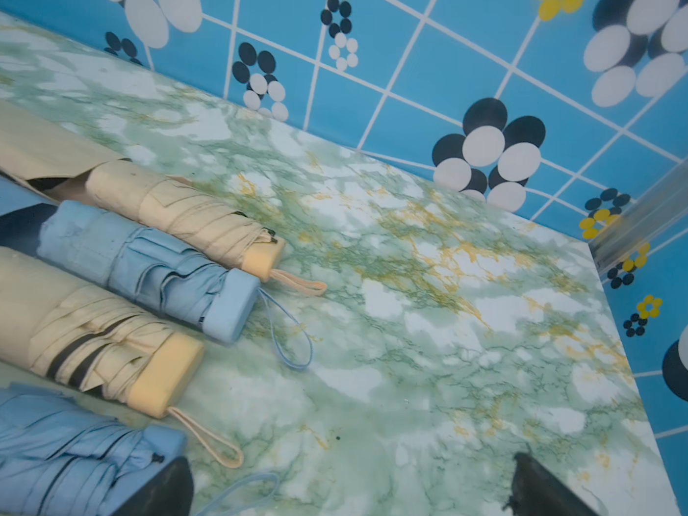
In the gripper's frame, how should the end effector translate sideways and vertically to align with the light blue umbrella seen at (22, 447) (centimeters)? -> 16.5 cm to the left; 5.6 cm down
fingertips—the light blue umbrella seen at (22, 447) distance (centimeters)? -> 18.2 cm
